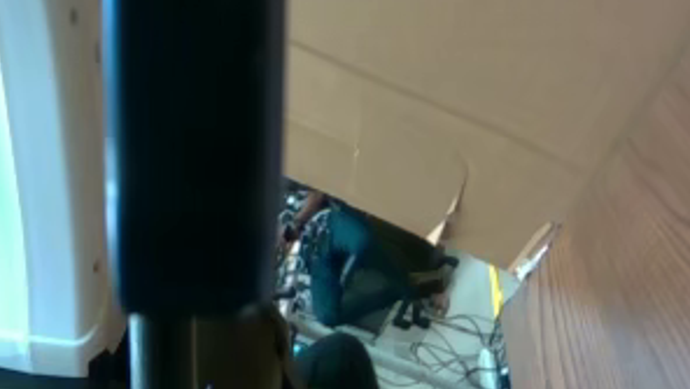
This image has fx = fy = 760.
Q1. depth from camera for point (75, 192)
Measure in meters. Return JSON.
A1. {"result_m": 0.247}

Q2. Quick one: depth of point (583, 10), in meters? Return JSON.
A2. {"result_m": 0.782}

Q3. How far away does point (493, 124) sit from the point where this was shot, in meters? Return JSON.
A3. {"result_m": 0.861}

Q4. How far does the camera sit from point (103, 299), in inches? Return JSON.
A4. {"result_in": 10.7}

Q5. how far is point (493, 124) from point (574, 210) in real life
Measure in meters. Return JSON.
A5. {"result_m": 0.124}

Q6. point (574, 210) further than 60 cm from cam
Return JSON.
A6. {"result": true}

